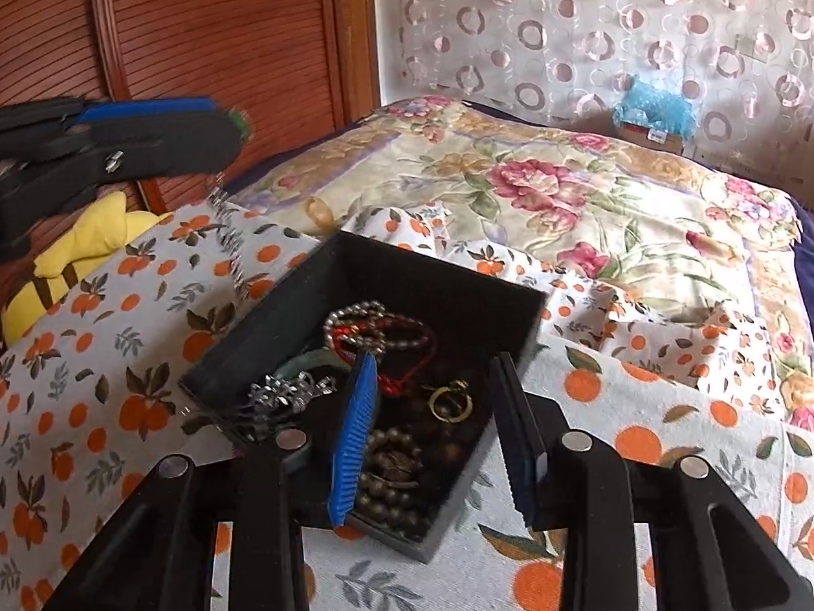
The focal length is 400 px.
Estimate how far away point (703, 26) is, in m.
1.20
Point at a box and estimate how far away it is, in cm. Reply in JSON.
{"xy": [638, 134], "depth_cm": 146.8}
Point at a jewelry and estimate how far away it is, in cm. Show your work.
Pixel: (451, 412)
Opposite edges: (431, 413), (469, 395)
Size in pixels = √((469 − 431)² + (413 − 395)²) = 42 px
Actual size ≈ 2.1 cm
Distance = focal length × actual size / size in pixels = 400 × 2.1 / 42 = 20.0 cm
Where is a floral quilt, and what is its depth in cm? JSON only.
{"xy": [681, 234], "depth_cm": 78.0}
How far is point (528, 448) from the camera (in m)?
0.07
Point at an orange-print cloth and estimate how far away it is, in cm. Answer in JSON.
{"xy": [96, 356], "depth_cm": 22.0}
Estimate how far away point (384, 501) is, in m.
0.15
